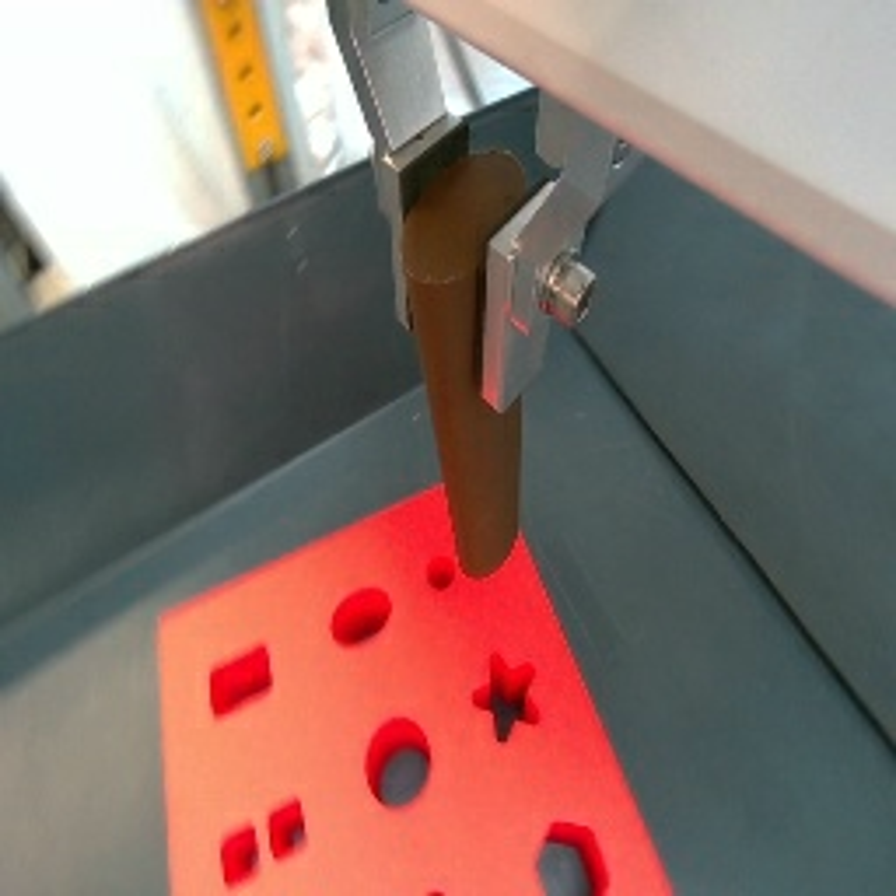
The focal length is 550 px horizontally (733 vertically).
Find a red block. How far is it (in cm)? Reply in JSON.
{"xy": [295, 687], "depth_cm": 31.5}
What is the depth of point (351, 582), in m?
0.34
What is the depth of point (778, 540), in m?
0.37
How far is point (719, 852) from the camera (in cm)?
30.8
